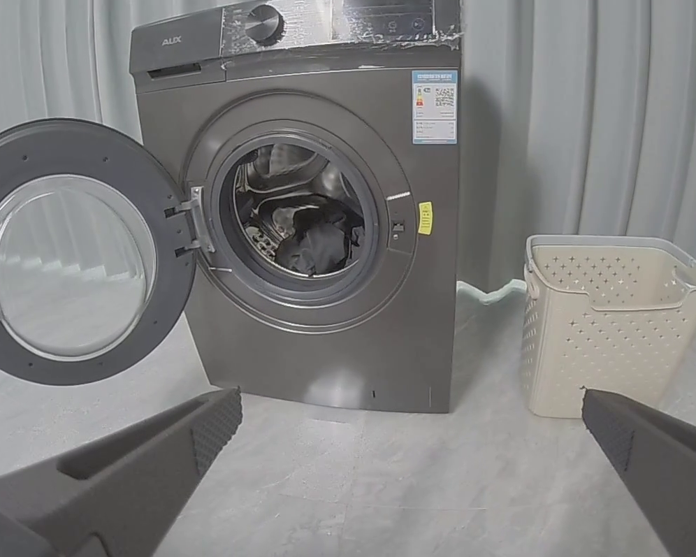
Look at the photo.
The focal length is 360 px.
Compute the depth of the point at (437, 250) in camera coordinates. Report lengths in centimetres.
58.6 cm
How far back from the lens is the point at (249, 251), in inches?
29.6 in
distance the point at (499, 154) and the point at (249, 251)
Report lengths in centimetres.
73.8 cm
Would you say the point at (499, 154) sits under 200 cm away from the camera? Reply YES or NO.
YES
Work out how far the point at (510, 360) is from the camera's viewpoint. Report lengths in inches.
35.8 in
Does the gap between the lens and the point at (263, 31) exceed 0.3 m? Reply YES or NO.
YES
